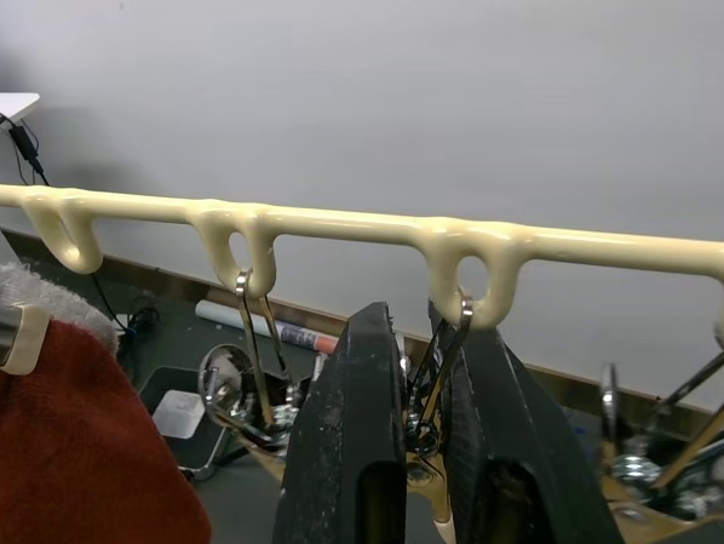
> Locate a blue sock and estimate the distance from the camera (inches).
The camera can't see the blue sock from here.
